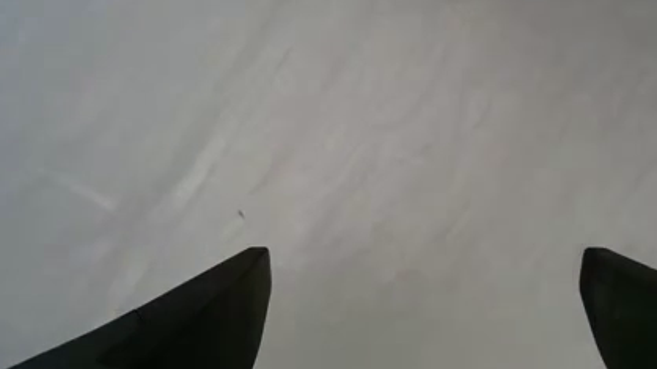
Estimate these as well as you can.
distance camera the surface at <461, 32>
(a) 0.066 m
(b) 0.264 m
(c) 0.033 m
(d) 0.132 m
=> (b) 0.264 m
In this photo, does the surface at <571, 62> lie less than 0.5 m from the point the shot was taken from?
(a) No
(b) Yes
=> (b) Yes
